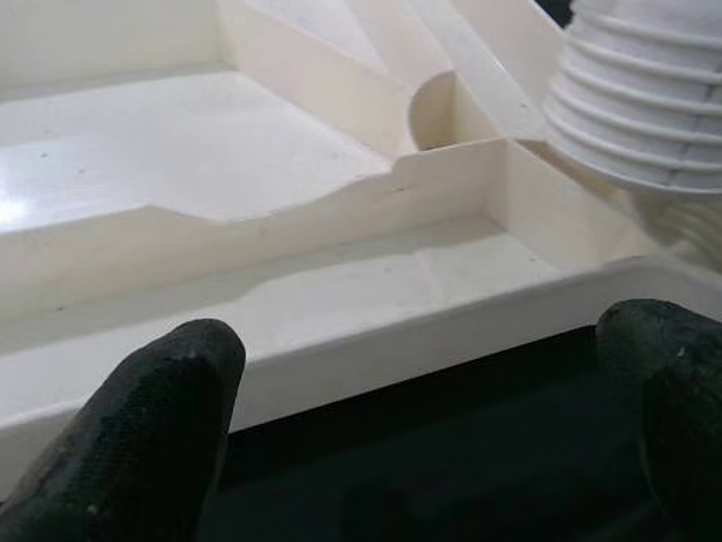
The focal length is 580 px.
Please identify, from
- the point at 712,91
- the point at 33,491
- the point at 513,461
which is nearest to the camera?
the point at 33,491

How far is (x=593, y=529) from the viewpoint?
17.1 cm

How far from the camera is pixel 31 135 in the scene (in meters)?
0.23

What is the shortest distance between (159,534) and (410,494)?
117 mm

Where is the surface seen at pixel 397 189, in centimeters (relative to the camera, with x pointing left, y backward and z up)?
(-1.2, -19.2, 2.7)

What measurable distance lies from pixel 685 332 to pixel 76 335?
16.0 centimetres

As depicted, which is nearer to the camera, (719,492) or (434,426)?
(719,492)

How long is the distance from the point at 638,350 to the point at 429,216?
0.13 meters

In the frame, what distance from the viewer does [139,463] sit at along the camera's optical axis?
2.56 inches

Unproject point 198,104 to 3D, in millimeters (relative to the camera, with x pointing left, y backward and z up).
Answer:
(69, -249, 71)

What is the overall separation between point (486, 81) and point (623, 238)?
99 millimetres

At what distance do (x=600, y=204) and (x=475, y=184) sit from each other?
45 millimetres

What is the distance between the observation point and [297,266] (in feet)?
0.63

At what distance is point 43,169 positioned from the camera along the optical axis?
22.3 cm

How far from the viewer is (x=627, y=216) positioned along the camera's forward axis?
16.8 cm

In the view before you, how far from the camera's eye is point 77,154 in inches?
9.02

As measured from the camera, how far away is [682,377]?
72 millimetres

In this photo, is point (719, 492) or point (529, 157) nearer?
point (719, 492)

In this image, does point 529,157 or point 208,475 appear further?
point 529,157

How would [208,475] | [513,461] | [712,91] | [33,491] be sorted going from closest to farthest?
[33,491]
[208,475]
[712,91]
[513,461]

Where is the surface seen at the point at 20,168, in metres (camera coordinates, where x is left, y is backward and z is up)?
(0.128, -0.222, 0.039)

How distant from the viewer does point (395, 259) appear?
19.6 centimetres
